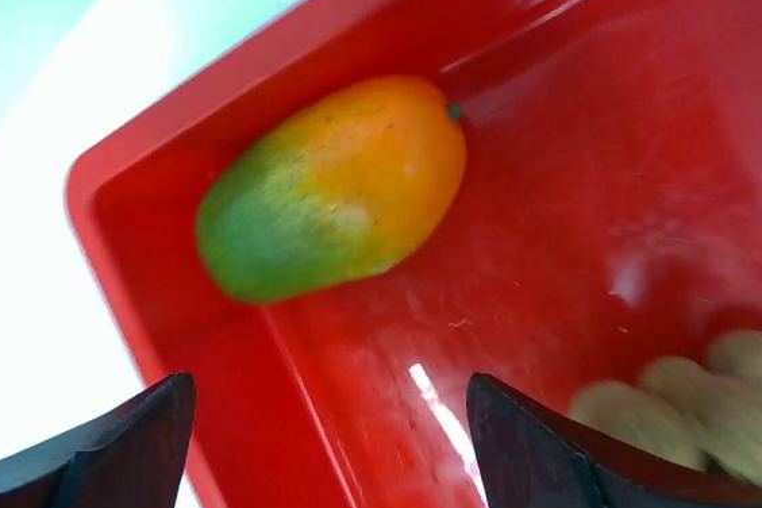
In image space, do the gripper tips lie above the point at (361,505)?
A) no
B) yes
B
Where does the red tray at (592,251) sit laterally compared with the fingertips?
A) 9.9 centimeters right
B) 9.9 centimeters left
A
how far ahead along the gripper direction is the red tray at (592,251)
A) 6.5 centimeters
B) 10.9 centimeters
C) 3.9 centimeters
A
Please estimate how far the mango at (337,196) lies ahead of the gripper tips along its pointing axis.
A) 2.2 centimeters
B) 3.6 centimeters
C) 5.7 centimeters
C
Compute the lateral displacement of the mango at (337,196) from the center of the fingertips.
0.3 centimeters right.
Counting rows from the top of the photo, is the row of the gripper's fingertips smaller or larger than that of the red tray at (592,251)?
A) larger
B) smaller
A
